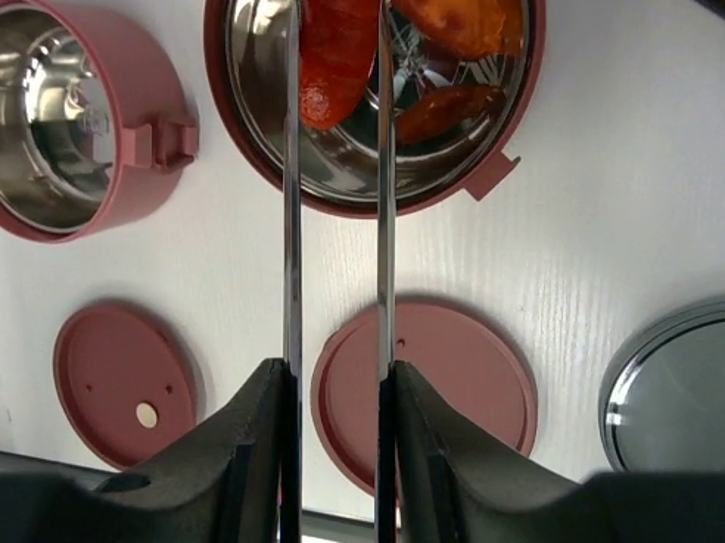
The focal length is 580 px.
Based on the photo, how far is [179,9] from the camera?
35.6 centimetres

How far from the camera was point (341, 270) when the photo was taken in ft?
1.217

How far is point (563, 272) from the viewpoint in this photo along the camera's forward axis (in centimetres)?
32.8

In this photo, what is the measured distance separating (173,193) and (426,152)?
0.605 feet

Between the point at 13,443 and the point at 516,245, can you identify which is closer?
the point at 516,245

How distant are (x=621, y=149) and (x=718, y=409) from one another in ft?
0.487

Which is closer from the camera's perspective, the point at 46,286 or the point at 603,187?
the point at 603,187

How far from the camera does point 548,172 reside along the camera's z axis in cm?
31.6

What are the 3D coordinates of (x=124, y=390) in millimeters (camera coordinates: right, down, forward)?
(-192, 96, 455)

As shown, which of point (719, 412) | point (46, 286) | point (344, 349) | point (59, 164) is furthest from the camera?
point (46, 286)

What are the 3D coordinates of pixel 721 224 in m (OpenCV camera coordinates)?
(0.182, -0.024, 0.296)

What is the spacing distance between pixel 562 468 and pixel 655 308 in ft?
0.386

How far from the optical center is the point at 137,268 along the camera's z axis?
0.424 meters

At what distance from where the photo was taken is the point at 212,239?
0.395 meters

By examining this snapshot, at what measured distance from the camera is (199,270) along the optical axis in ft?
1.333

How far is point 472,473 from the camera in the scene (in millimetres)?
76

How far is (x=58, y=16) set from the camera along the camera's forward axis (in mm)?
310

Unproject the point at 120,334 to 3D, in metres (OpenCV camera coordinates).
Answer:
(-0.188, 0.049, 0.439)

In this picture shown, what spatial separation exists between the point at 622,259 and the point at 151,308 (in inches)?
12.74

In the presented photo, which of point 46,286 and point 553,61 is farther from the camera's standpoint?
point 46,286

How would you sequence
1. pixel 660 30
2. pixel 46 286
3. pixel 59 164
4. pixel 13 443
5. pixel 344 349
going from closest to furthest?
1. pixel 660 30
2. pixel 344 349
3. pixel 59 164
4. pixel 46 286
5. pixel 13 443

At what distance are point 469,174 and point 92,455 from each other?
441 mm

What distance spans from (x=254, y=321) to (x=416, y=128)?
0.179m
